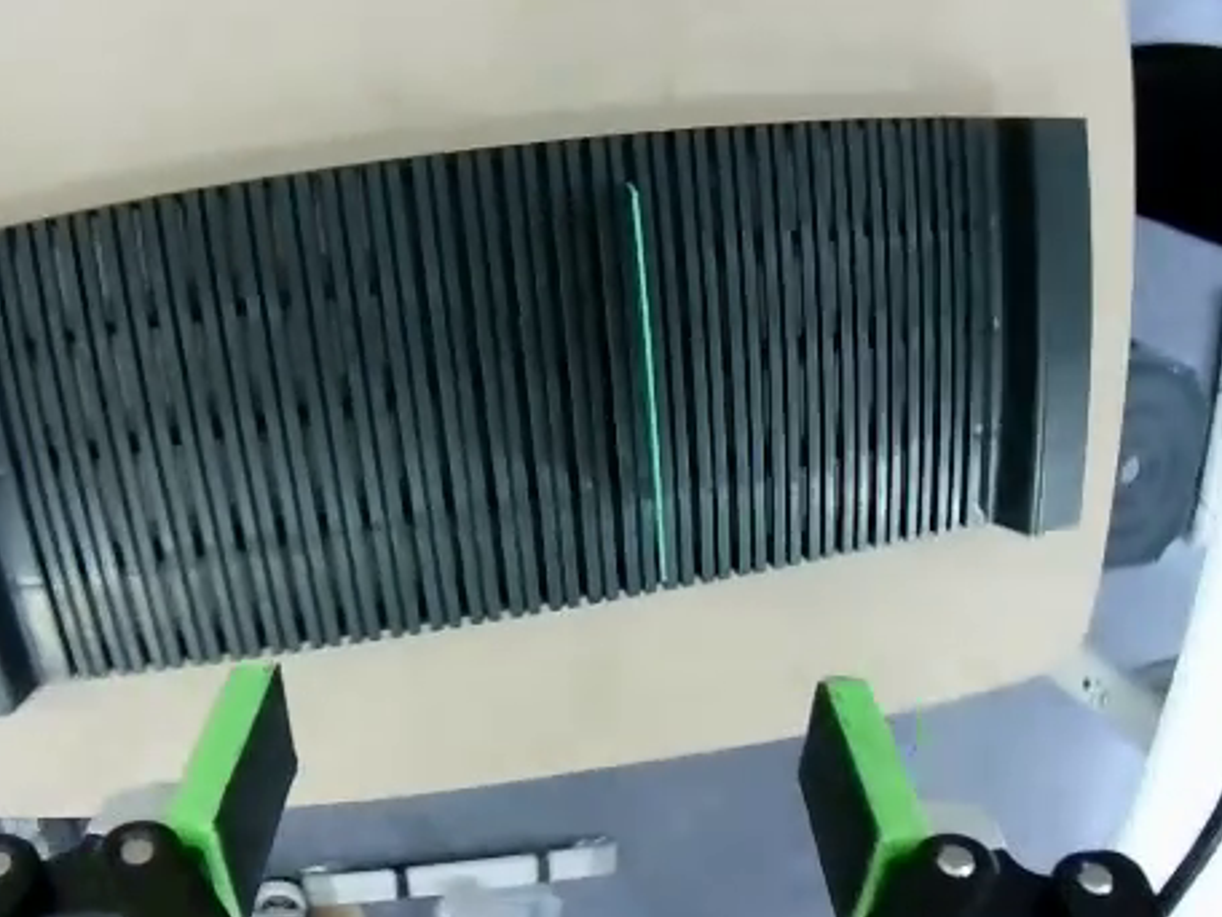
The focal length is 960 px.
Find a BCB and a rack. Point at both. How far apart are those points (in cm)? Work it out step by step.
BCB: at (652, 390), depth ≈ 35.2 cm
Rack: at (347, 433), depth ≈ 34.2 cm
Gap across the image ≈ 11.2 cm
Depth gap = 35.2 - 34.2 = 1.0 cm
Total distance = sqrt(gap across the image^2 + depth gap^2) = sqrt(11.2^2 + 1.0^2) = 11.2 cm
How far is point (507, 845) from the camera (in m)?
1.532
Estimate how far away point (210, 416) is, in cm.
33.0
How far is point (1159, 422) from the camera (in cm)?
102.7
